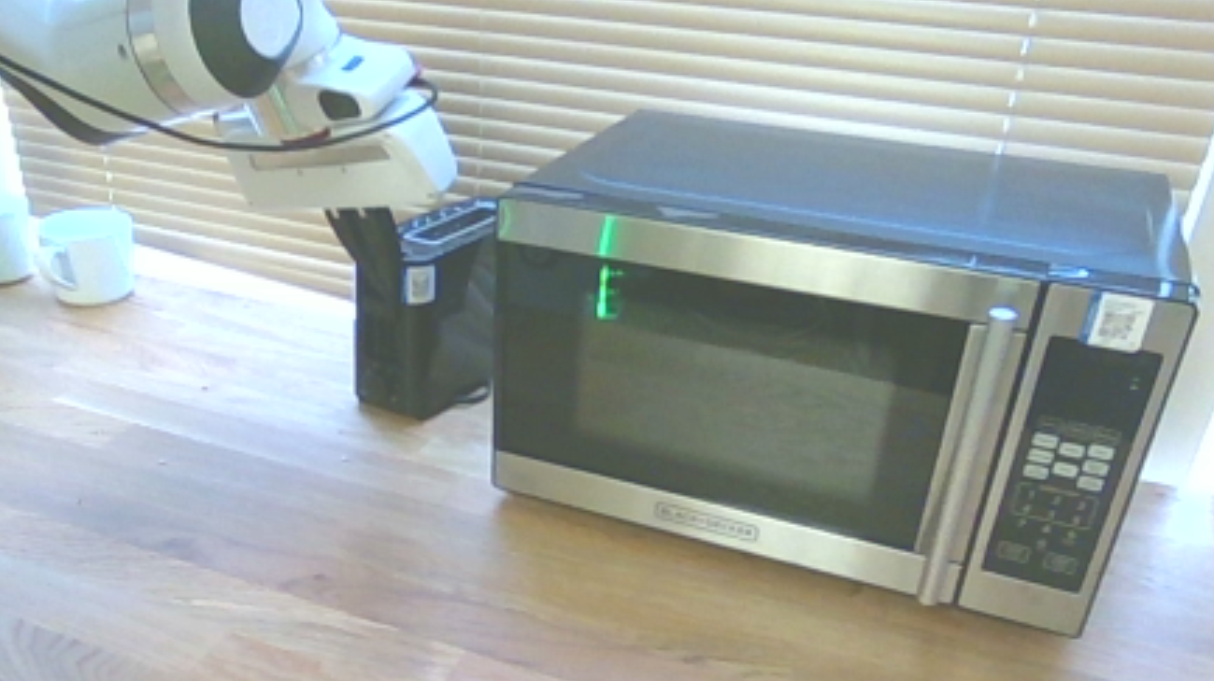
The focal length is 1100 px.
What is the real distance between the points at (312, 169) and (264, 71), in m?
0.162
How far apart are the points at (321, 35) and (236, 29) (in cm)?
11.4
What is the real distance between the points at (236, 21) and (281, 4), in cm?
4.6
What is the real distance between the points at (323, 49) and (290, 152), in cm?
10.4
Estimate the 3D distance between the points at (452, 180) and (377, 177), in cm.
5.9
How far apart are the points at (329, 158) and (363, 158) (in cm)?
3.3
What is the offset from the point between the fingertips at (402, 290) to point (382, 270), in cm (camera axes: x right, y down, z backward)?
-1.4, -1.2, 2.4
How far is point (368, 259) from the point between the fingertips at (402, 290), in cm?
4.2
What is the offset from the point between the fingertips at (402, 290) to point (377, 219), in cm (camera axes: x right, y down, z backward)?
-1.5, -4.5, 6.4
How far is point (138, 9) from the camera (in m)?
0.668
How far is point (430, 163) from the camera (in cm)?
78.8
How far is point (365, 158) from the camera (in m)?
0.817
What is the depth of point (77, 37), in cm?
69.1
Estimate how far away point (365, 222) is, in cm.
87.5
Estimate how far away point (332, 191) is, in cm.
85.7
